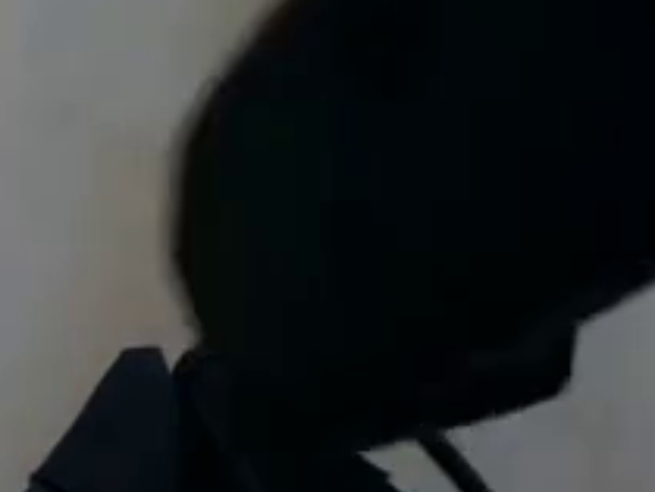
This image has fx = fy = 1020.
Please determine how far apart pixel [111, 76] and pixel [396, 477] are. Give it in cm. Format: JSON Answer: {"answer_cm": 12.7}
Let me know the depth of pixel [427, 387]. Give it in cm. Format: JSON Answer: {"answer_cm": 5.9}
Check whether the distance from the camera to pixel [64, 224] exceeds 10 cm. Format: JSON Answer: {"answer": true}
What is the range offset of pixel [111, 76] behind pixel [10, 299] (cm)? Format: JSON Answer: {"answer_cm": 5.5}
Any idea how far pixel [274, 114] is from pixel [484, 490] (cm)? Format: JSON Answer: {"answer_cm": 19.4}
